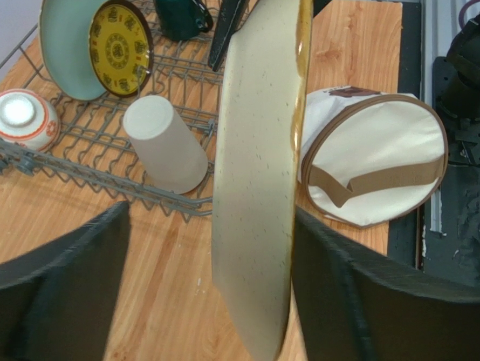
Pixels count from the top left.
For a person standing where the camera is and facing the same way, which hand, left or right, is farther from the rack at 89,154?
right
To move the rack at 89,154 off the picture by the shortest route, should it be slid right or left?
left
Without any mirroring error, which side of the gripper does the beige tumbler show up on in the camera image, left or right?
left
